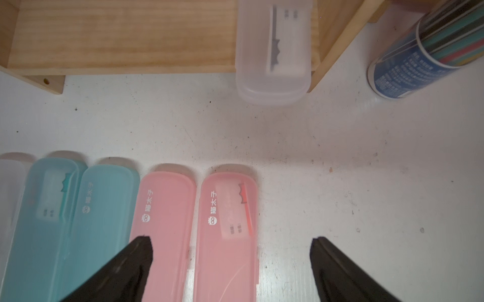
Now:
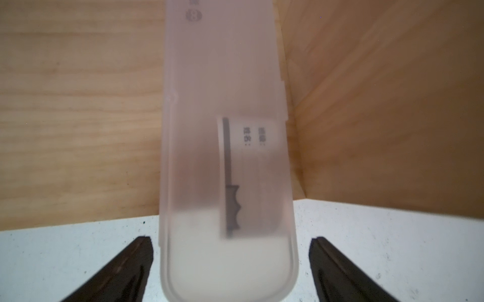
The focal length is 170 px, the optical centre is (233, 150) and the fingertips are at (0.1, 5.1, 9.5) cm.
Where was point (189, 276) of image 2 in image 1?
[250, 83]
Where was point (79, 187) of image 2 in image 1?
[190, 48]
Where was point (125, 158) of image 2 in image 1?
[214, 34]
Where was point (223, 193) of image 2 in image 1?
[270, 43]
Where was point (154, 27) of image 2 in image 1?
out of view
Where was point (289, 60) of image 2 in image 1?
out of view
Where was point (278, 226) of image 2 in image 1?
[300, 64]
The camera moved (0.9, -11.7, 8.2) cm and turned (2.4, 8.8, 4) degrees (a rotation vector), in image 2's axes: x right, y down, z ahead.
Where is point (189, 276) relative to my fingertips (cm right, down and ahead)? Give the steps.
In image 1: (250, 83)
Lens distortion: small
With the camera's turn undone = (250, 83) rotated by (-2.4, -8.8, -4) degrees = (219, 91)
Shift in y = 91 - 276 = -185 px
Pixels from centre = 91 - 150 = -59 px
Depth = (focal length * move down - pixels from centre * move ahead) / shift = (170 * (-11.7) - (-59) * 8.2) / (-185) = (-1989 - (-483.8)) / (-185) = -1505.2 / (-185) = 8.1 cm
Right of the camera ≈ -2.1 cm
Down from the camera ≈ 5.7 cm
Offset = (right, down, depth) - fingertips = (-2.1, 5.7, 8.1) - (0.1, 5.1, 9.5) = (-2.2, 0.6, -1.4) cm
Between the fingers? maybe
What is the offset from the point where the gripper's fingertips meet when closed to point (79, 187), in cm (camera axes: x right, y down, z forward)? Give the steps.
In image 1: (190, 48)
Lens distortion: small, but non-square pixels can throw off triangulation
Estimated depth ≈ 10.3 cm
Right of the camera ≈ -9.4 cm
Down from the camera ≈ 2.1 cm
Offset = (right, down, depth) - fingertips = (-9.4, 2.1, 10.3) - (0.1, 5.1, 9.5) = (-9.5, -3.0, 0.8) cm
Between the fingers? no
